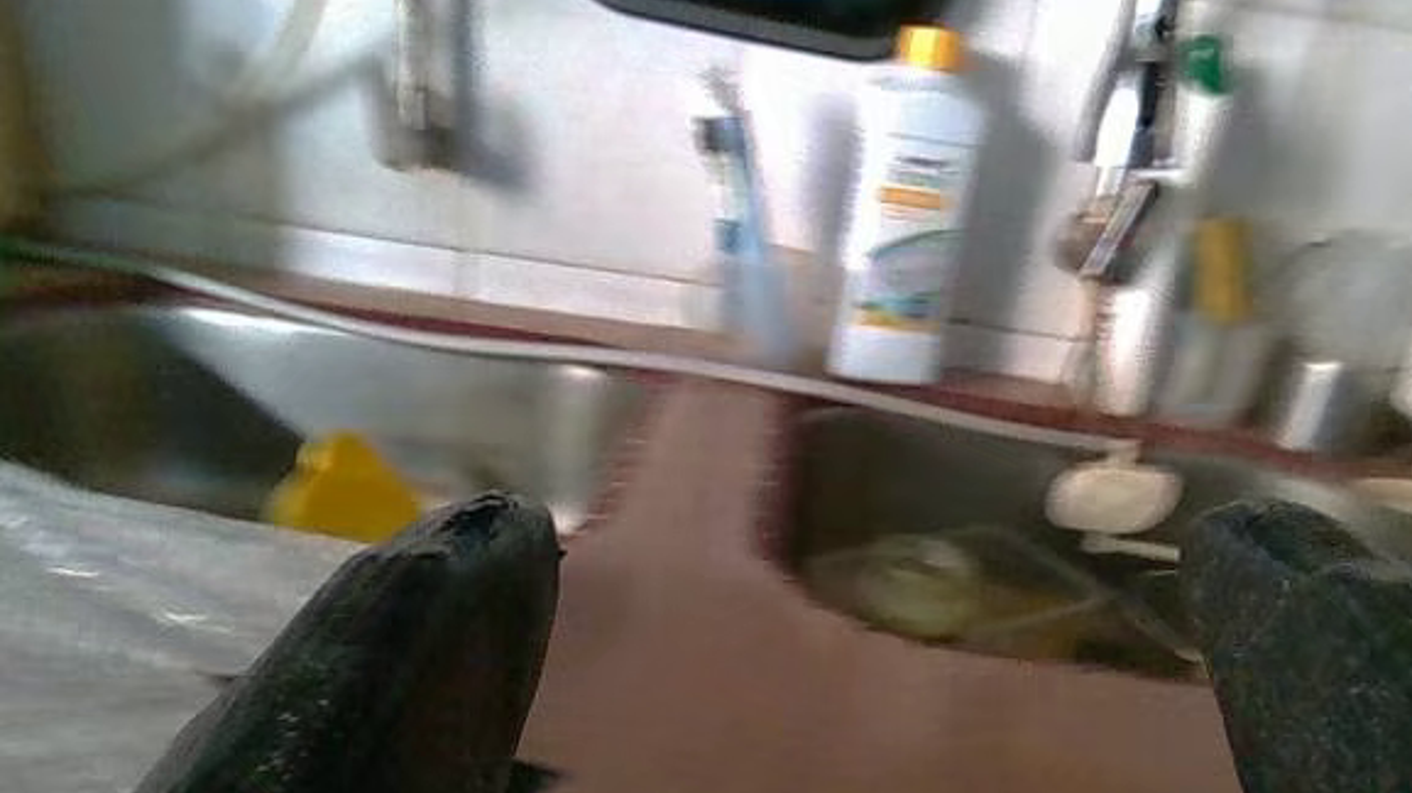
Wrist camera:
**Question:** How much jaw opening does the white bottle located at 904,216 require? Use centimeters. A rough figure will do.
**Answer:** 7 centimeters

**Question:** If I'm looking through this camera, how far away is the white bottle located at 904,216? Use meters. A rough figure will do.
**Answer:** 0.62 meters

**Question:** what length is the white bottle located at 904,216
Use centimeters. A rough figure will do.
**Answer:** 22 centimeters

